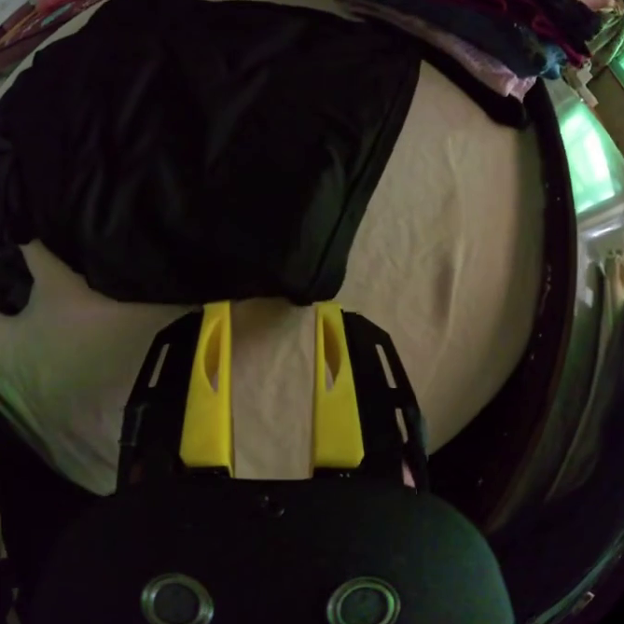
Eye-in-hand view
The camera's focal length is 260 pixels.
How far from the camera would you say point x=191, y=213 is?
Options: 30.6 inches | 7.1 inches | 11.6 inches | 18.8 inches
7.1 inches

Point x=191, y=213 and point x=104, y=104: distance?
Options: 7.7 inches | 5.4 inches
7.7 inches

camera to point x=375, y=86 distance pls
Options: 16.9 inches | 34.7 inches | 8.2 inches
8.2 inches

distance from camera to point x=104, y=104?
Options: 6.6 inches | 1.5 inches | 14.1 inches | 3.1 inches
6.6 inches

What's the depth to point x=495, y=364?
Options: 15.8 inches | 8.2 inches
8.2 inches

